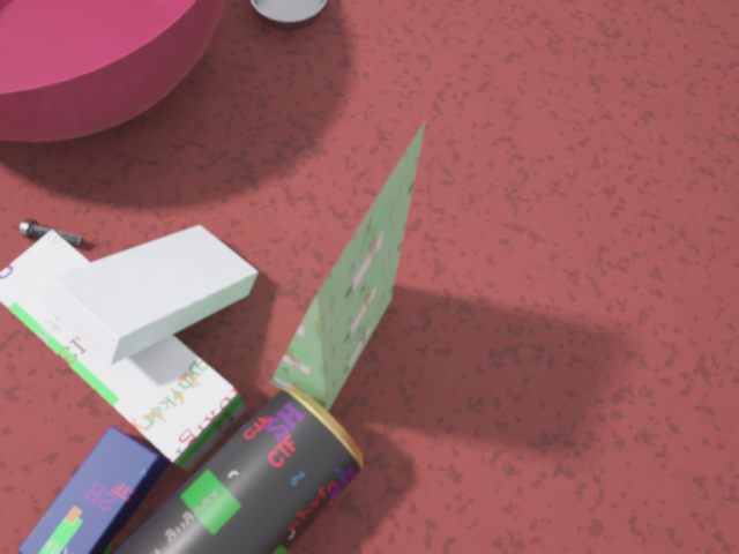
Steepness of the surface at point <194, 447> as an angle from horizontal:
89°
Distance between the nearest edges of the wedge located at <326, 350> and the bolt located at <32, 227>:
0.132 m
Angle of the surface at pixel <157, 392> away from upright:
90°
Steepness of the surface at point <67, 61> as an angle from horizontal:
0°
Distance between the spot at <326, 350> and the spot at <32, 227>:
0.214 m
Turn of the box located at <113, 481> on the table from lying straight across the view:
60°
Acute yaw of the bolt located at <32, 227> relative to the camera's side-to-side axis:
14°
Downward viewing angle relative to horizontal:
66°
